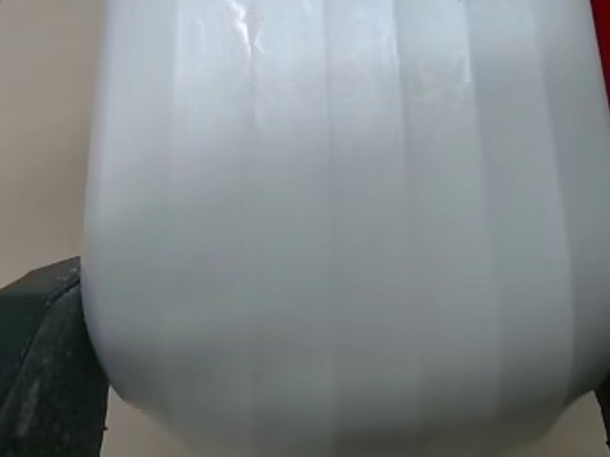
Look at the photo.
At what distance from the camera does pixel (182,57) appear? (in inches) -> 3.0
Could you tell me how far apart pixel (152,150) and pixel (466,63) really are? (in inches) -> 1.4
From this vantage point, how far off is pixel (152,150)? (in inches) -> 2.9
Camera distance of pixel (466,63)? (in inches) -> 3.0
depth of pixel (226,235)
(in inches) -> 2.8
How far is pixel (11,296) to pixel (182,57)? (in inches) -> 1.3
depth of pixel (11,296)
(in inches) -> 3.0
